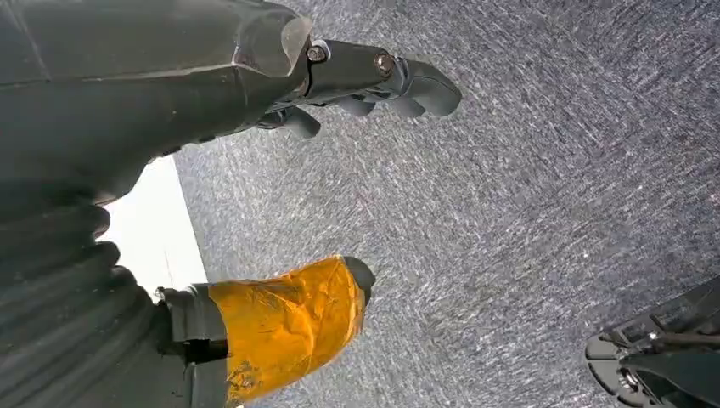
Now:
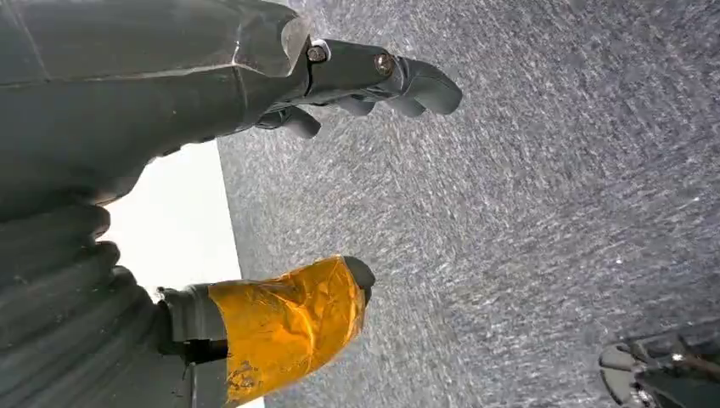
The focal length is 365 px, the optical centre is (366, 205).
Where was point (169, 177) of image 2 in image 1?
[137, 236]
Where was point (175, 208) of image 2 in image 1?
[146, 268]
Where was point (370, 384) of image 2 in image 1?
out of view
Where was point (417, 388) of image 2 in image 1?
out of view
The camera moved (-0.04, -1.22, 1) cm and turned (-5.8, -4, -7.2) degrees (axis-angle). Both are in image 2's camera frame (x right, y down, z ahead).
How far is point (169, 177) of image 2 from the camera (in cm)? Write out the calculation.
Match in image 1: (137, 236)
Lens distortion: small
With the camera's turn undone = (137, 236) rotated by (5.8, 4, 7.2) degrees = (171, 172)
Parallax in y = 172 − 177 = -5 px, too small to triangulate
Depth ≈ 100.9 cm
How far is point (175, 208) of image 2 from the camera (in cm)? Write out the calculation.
Match in image 1: (146, 268)
Lens distortion: small
With the camera's turn undone = (146, 268) rotated by (5.8, 4, 7.2) degrees = (177, 204)
Parallax in y = 204 − 208 = -4 px, too small to triangulate
Depth ≈ 100.4 cm
